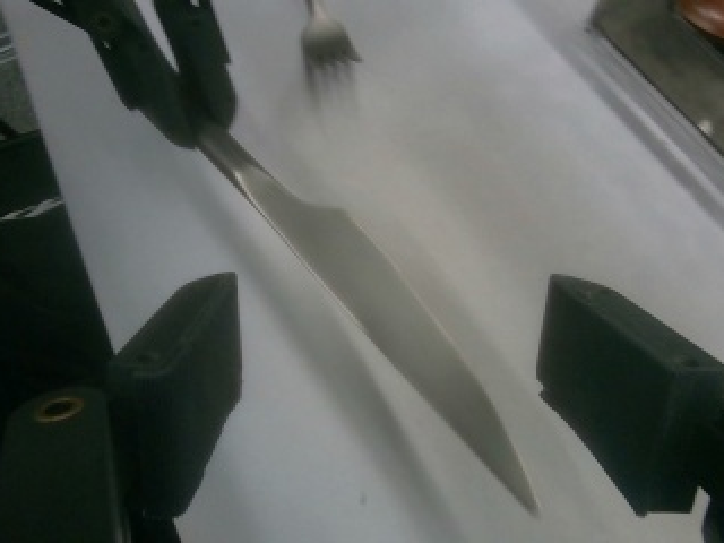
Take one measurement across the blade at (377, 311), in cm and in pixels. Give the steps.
Real span ≈ 2.5 cm
Endpoints: (360, 327), (407, 285)
Span in the image = sqrt((407 - 360)^2 + (327 - 285)^2) = 63 px
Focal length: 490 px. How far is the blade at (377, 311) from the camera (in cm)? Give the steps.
Distance = focal length * real span / span in the image = 490 * 2.5 / 63 = 19.4 cm
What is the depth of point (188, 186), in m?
0.217
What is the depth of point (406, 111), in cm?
22.8
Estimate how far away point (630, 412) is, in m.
0.074
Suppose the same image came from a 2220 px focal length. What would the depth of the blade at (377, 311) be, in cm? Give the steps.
Distance = focal length * real span / span in the image = 2220 * 2.5 / 63 = 88.1 cm
